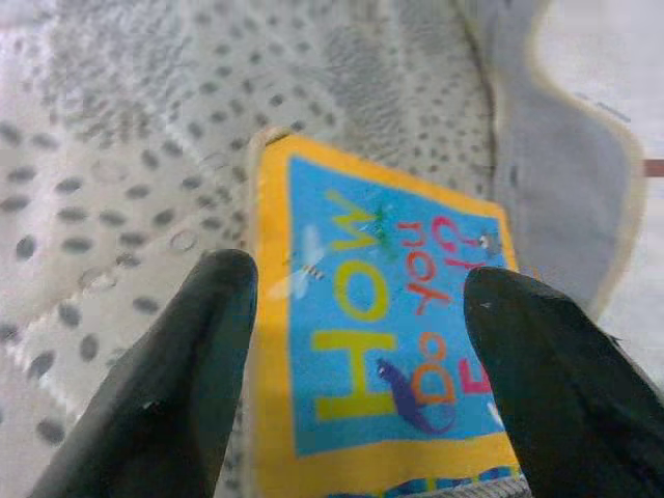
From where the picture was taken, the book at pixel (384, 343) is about 18.6 cm away.
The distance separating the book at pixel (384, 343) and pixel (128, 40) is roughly 17.7 cm.
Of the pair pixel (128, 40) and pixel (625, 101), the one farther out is pixel (625, 101).
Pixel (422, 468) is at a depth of 17.2 cm.
